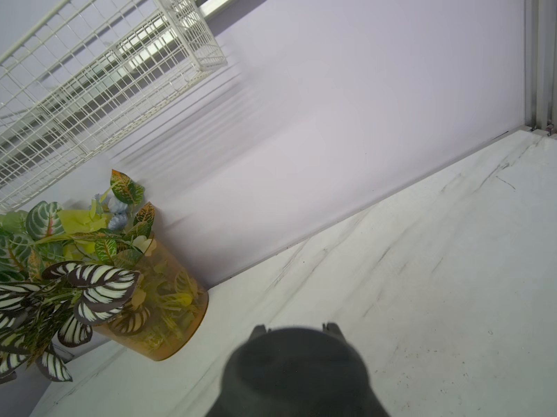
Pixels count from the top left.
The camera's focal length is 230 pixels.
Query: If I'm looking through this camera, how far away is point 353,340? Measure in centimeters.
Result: Looks like 29.1 cm.
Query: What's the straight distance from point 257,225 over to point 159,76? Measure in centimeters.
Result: About 29.1 cm, straight-line.
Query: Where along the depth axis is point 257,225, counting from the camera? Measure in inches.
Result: Close to 19.7 in.
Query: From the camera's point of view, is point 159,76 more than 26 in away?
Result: No
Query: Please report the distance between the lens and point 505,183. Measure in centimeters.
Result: 32.7 cm.
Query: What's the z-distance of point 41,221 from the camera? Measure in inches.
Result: I'd estimate 16.5 in.
